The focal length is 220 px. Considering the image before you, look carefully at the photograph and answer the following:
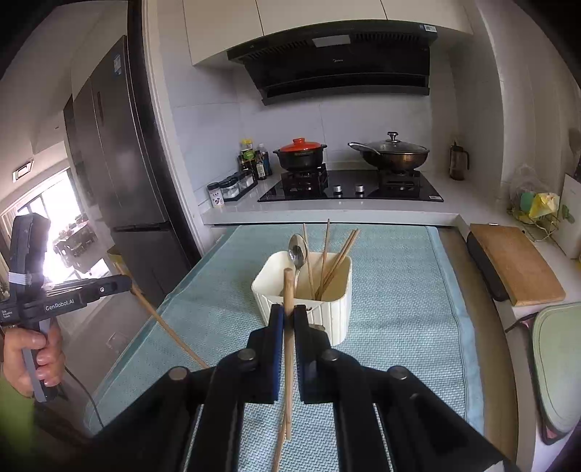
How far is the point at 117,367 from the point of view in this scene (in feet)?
1.226

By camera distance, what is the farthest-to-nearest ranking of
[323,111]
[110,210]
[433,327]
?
[110,210] → [323,111] → [433,327]

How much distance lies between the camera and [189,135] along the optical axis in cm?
80.4

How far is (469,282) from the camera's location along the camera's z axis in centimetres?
41.5

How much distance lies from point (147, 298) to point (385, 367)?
192.2 cm

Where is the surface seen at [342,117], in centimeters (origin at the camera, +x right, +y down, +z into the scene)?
(29.7, -71.8, 101.7)

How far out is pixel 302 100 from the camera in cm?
102.2

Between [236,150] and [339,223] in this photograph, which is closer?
[339,223]

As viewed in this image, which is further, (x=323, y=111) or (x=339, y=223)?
(x=323, y=111)

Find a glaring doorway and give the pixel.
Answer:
[55,231]

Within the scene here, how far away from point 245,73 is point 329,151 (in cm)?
70.9

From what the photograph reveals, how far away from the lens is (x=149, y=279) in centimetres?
138.1

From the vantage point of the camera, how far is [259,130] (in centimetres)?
118.8

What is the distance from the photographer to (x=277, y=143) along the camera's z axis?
120.8 cm

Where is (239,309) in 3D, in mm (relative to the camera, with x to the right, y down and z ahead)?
(-112, 137, 505)

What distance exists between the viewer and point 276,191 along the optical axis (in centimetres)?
98.3

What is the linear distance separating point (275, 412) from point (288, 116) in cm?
130.2

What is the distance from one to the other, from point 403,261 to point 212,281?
1.761ft
